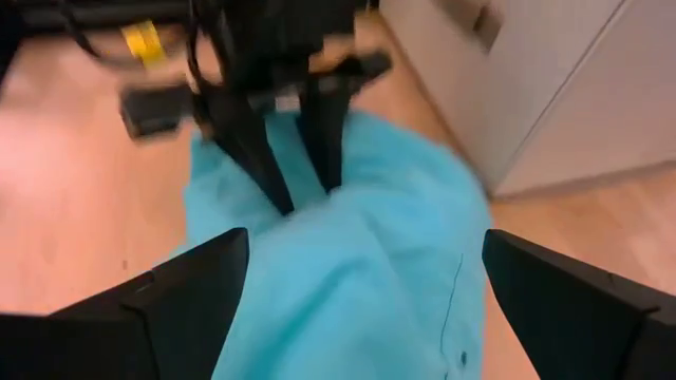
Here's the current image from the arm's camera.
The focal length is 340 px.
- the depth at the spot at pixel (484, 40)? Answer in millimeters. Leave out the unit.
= 252
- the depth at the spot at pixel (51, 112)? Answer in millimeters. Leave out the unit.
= 370
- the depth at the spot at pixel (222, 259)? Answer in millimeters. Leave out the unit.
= 85
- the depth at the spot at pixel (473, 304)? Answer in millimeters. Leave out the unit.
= 197
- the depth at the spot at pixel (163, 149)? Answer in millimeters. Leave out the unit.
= 337
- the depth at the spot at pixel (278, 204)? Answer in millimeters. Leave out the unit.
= 229
